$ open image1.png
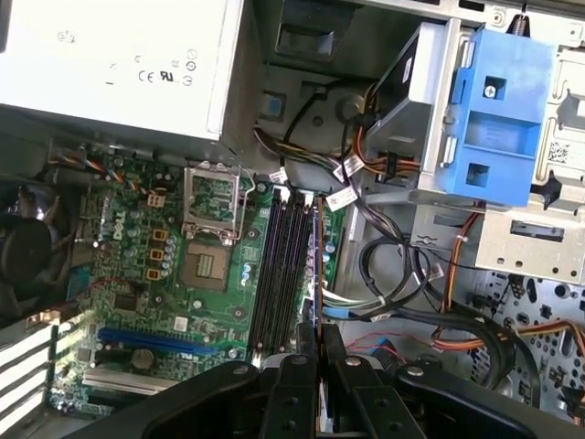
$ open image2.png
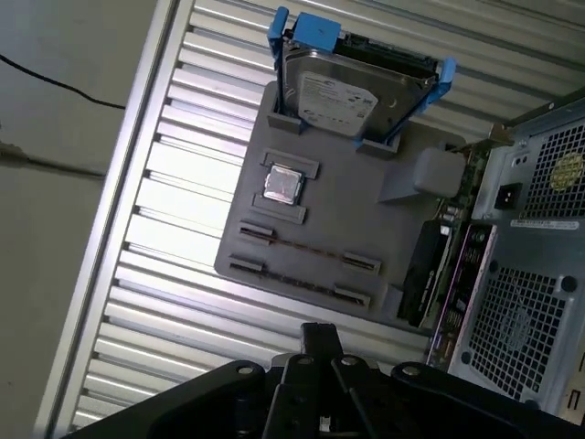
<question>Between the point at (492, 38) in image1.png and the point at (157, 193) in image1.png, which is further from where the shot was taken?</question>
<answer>The point at (157, 193) in image1.png.</answer>
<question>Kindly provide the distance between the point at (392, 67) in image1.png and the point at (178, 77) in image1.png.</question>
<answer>Around 5.4 inches.</answer>
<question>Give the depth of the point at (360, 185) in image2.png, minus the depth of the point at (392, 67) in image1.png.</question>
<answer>5.2 inches.</answer>
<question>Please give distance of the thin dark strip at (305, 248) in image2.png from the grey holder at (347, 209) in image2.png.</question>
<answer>Around 2.3 inches.</answer>
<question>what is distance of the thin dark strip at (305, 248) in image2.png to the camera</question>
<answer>Around 14.5 inches.</answer>
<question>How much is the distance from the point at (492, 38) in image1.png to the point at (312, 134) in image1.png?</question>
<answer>Around 7.1 inches.</answer>
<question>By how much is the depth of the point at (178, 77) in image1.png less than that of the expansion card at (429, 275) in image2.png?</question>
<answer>4.5 inches.</answer>
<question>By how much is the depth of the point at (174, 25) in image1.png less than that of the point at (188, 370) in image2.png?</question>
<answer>7.5 inches.</answer>
